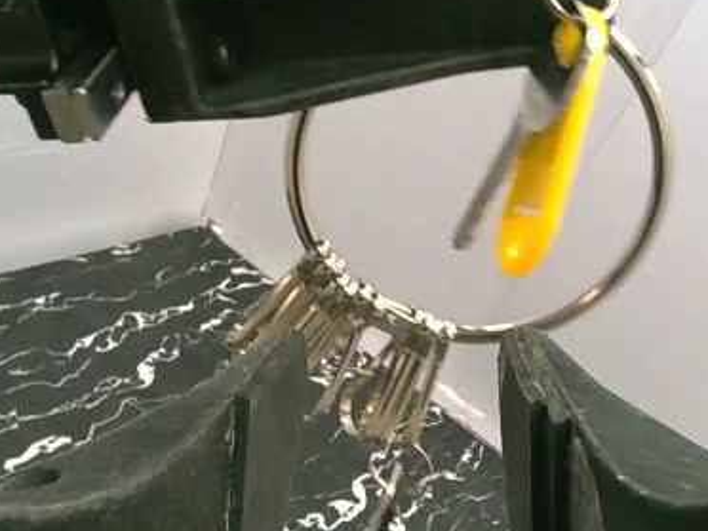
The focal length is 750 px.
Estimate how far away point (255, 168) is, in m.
0.905
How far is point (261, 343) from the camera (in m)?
0.127
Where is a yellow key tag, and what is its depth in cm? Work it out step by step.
Pixel: (545, 172)
Edges: (515, 275), (591, 10)
Apparent size = √((591 - 515)² + (275 - 10)²) = 276 px
Real size ≈ 5.0 cm
Distance = focal length · real size / apparent size = 750 · 5.0 / 276 = 13.6 cm
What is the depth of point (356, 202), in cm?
85.2
